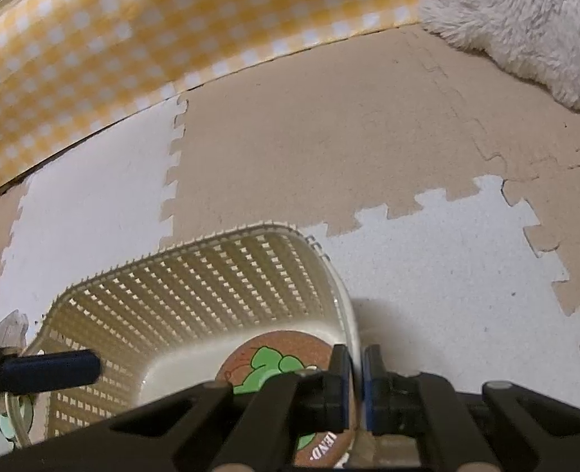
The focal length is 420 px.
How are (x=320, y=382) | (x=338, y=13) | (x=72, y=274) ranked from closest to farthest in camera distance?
(x=320, y=382) → (x=72, y=274) → (x=338, y=13)

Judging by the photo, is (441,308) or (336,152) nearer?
(441,308)

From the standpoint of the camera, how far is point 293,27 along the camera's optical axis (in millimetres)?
474

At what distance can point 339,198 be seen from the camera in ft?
1.09

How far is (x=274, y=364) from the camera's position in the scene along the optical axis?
0.834 ft

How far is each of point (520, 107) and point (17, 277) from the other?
1.902 ft

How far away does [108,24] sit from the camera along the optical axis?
0.41m

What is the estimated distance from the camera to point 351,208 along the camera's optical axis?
0.32 m

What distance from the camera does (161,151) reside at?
1.504ft

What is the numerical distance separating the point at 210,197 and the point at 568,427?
1.164ft

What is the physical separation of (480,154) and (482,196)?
1.77 inches

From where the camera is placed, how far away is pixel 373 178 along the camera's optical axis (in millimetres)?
332

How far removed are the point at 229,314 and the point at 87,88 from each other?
401 mm

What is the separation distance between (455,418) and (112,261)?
0.38 meters

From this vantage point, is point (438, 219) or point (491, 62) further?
point (491, 62)

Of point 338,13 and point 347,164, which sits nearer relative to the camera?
point 347,164

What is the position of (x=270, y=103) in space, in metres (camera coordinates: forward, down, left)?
(0.440, -0.143, 0.024)

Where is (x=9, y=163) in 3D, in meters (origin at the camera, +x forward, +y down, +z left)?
(0.547, -0.115, 0.450)

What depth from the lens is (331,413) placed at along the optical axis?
0.09 metres

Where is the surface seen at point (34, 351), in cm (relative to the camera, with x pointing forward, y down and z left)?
(21.8, 6.8, 16.2)

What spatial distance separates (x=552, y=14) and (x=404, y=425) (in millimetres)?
337

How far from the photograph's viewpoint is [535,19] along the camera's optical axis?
0.895 ft

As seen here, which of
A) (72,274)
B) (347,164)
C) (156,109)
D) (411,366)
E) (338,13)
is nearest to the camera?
(411,366)
